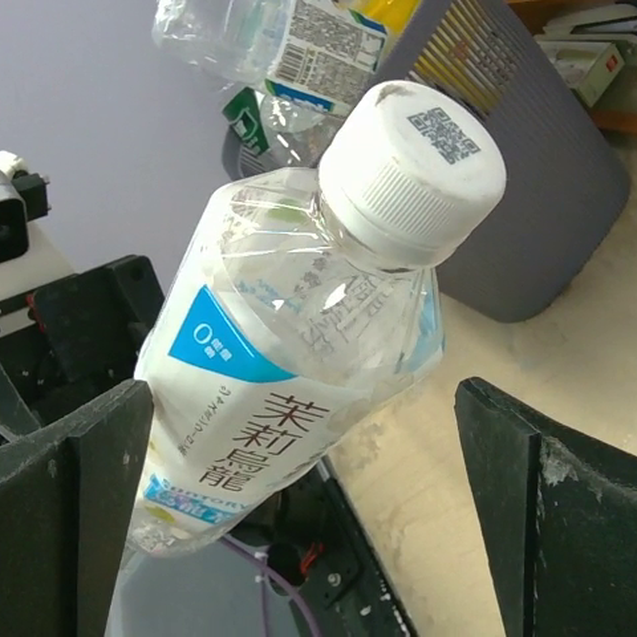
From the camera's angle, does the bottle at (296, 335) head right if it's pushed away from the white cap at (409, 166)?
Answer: No
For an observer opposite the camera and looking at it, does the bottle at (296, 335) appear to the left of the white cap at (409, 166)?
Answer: No
